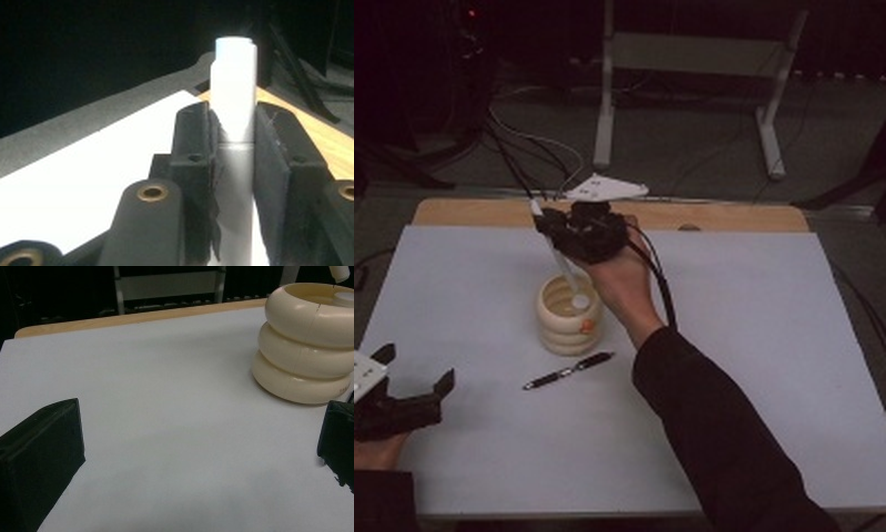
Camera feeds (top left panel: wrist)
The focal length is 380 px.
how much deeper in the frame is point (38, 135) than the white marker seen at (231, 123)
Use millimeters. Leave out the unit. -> 1255
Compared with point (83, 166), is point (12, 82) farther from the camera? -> yes
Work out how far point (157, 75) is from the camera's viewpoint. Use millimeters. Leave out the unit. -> 1527
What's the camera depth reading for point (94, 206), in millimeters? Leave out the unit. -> 361
